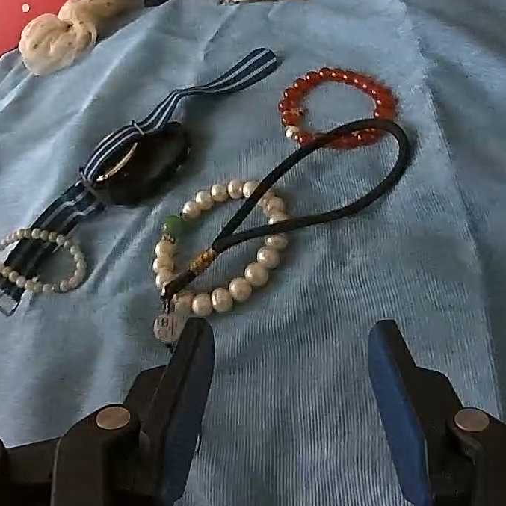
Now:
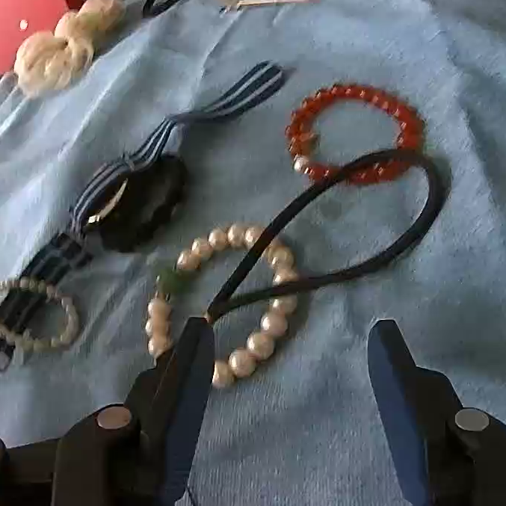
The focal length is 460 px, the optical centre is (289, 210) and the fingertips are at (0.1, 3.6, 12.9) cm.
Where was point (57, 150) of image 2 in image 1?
[65, 119]
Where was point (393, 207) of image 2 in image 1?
[370, 165]
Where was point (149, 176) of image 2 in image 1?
[157, 140]
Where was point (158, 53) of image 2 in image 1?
[161, 37]
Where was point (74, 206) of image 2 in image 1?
[85, 166]
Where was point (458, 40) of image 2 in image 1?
[427, 35]
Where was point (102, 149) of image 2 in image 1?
[110, 118]
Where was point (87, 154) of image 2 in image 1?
[96, 122]
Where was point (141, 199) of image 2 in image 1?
[148, 160]
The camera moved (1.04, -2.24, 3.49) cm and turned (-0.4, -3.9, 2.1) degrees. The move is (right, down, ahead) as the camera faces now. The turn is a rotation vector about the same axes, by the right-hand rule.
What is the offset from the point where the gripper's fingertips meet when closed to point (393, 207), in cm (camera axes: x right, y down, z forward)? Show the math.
Match in image 1: (370, 165)
Lens distortion: small
With the camera's turn undone = (370, 165) rotated by (0.4, 3.9, -2.1) degrees = (401, 158)
Shift in y = 158 - 207 = -49 px
Pixels from centre = 158 - 210 = -52 px
Depth = (focal length × move down - pixels from centre × move ahead) / shift = (460 × (-2.24) - (-52) × 3.49) / (-49) = (-1030.4 - (-181.48)) / (-49) = -848.92 / (-49) = 17.3 cm
Right of the camera = (x - centre x) × depth / focal length = (393 - 289) × 17.3 / 460 = 3.9 cm
Down from the camera = (y - centre y) × depth / focal length = (207 - 210) × 17.3 / 460 = -0.1 cm
Offset = (right, down, depth) - fingertips = (3.9, -0.1, 17.3) - (0.1, 3.6, 12.9) = (3.8, -3.7, 4.4) cm
Between the fingers? no
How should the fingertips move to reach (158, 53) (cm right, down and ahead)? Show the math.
Match in image 1: (161, 37)
Lens distortion: too large to triangulate
Depth by eye ≈ 30.4 cm
Right of the camera ≈ -9.4 cm
Down from the camera ≈ -11.2 cm
Offset = (right, down, depth) - fingertips = (-9.4, -11.2, 30.4) - (0.1, 3.6, 12.9) = (-9.5, -14.8, 17.5) cm
Between the fingers? no
